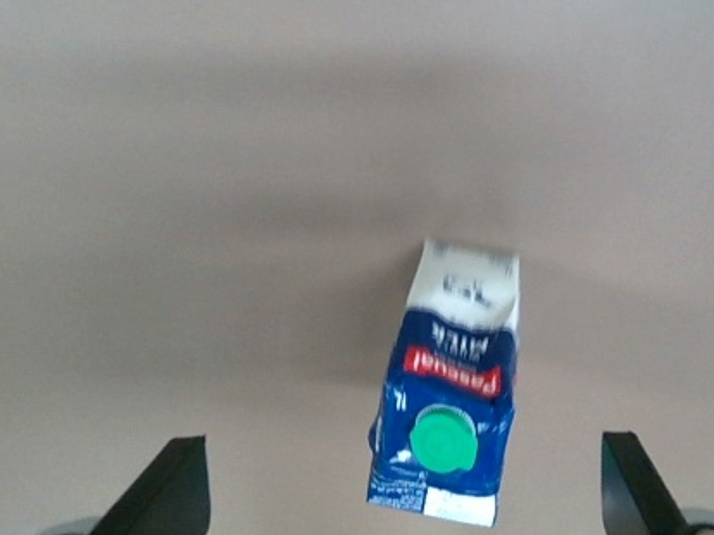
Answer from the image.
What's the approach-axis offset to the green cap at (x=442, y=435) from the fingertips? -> 17.3 centimeters
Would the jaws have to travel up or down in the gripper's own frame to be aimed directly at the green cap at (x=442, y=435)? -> down
